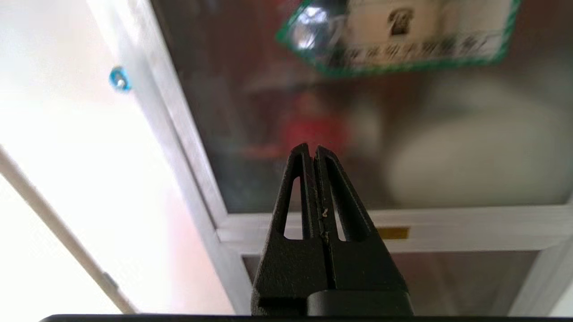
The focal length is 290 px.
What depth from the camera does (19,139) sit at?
2.468 ft

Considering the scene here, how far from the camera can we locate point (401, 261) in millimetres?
541

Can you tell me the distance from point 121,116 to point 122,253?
54.6cm

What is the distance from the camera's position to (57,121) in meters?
0.71

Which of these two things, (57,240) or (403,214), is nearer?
(403,214)

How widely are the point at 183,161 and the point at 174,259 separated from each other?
2.103ft

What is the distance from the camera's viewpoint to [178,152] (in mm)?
453

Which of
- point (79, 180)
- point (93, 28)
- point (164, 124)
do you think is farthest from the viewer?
point (79, 180)

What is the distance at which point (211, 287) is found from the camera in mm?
1049

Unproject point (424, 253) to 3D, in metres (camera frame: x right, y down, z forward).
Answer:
(0.252, 0.170, 0.526)

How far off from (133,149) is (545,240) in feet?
2.85

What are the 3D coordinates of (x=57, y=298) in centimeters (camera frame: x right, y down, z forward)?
(-91.1, 55.1, 115.4)

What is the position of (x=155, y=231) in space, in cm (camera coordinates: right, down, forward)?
(-40.5, 22.1, 90.2)

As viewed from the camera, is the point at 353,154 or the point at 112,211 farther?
the point at 112,211

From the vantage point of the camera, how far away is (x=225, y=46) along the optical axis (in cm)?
36.9

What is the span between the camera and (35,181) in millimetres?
835

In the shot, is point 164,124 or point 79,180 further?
point 79,180

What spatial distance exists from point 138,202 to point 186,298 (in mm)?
488

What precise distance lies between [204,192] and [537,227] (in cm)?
55.6

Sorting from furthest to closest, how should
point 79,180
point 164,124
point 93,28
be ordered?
1. point 79,180
2. point 93,28
3. point 164,124

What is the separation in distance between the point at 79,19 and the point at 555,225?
924 mm

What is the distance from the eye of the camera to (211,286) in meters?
1.04

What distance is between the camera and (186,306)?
114.2cm
